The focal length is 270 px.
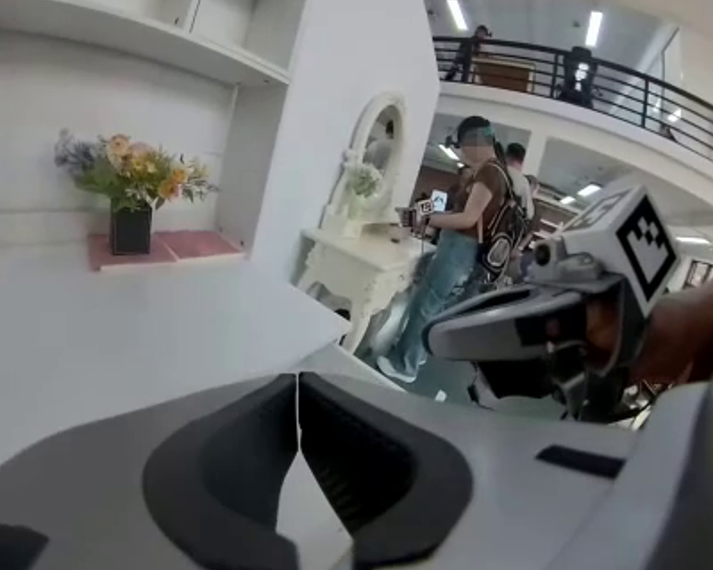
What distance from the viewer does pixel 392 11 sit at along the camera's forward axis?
1.08m

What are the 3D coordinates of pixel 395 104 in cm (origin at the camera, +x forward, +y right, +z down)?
(139.7, 27.1, -104.6)

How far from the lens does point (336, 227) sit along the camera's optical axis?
1341 mm

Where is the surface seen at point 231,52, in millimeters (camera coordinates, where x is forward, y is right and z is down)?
(405, -246, -495)

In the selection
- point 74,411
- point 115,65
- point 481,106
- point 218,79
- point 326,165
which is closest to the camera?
point 74,411

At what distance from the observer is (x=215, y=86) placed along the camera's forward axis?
23.51 inches

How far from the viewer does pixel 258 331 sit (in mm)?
481

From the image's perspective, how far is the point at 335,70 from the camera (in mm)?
962

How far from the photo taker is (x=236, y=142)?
27.46 inches

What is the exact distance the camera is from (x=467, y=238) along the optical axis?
137.2 cm

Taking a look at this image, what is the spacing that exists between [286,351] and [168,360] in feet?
0.65

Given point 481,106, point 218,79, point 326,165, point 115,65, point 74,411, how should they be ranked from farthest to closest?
point 481,106, point 326,165, point 218,79, point 115,65, point 74,411

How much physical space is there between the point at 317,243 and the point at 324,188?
0.926 feet

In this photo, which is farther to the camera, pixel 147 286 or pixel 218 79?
pixel 218 79

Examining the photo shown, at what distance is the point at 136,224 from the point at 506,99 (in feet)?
14.85

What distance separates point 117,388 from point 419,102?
2290mm

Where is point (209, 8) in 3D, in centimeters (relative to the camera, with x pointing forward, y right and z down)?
(44.4, -37.2, -77.7)

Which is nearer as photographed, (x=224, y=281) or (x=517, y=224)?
(x=224, y=281)

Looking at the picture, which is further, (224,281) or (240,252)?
(240,252)

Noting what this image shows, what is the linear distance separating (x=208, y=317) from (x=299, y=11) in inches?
31.16

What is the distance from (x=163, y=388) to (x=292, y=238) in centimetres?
101.1

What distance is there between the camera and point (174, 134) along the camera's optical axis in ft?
1.87

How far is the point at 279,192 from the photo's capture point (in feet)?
3.36
